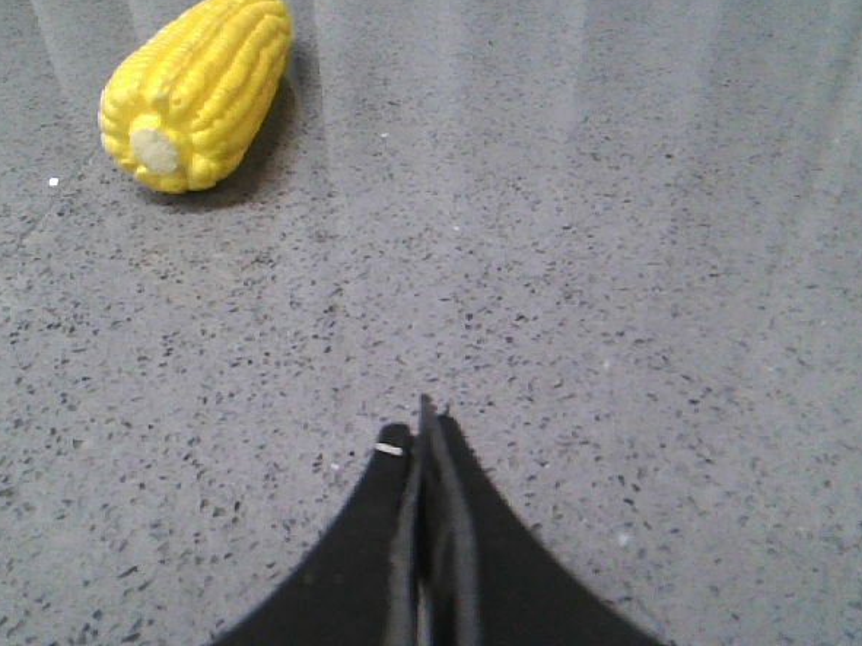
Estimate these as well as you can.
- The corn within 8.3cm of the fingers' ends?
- nope
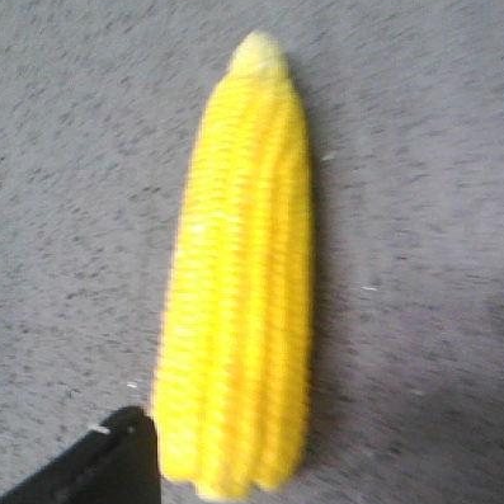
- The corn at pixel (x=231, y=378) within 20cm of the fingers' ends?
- yep
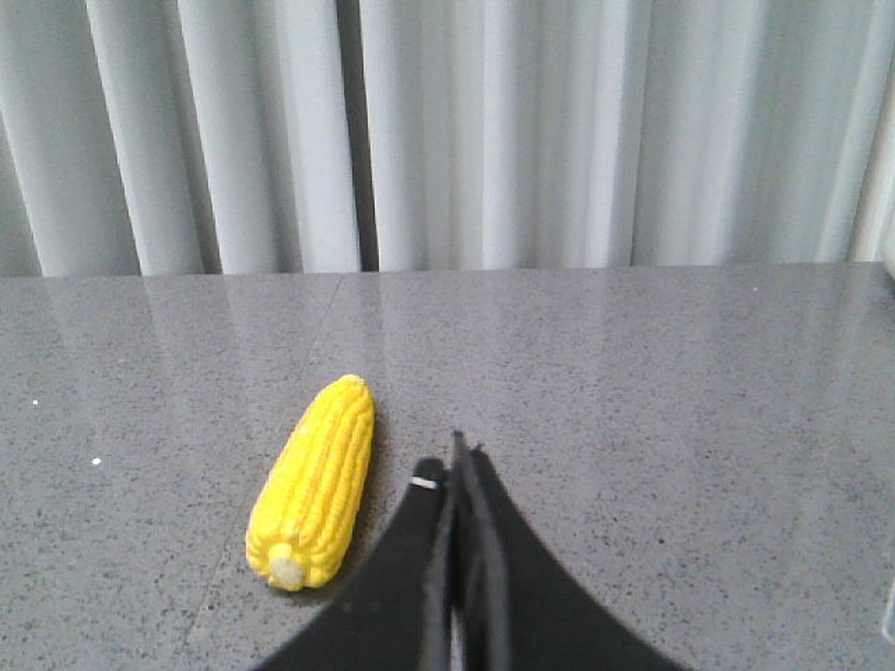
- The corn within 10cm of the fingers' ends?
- nope
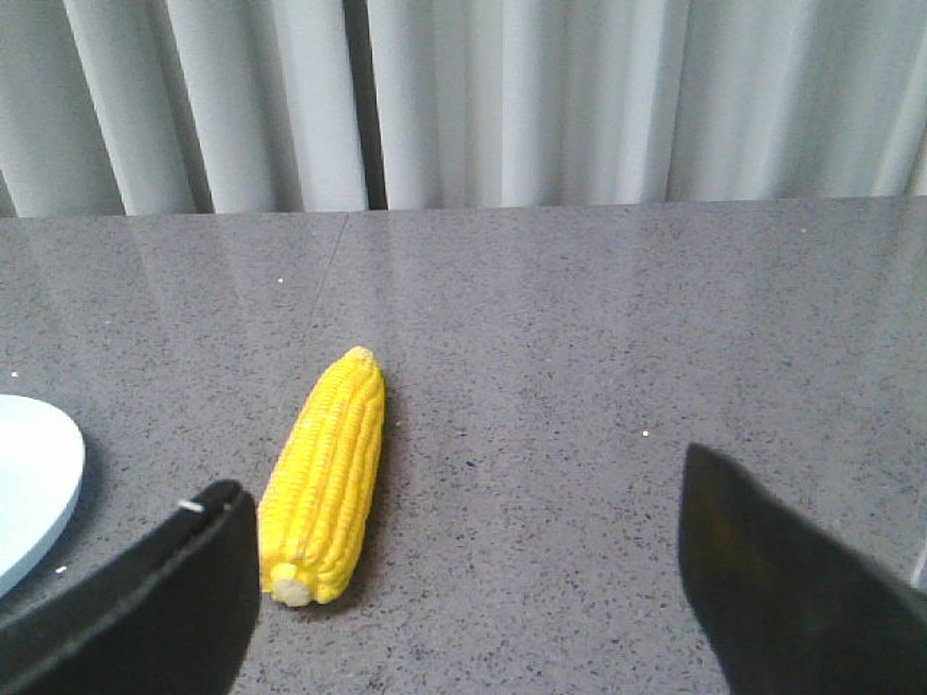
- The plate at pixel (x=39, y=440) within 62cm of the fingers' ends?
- yep
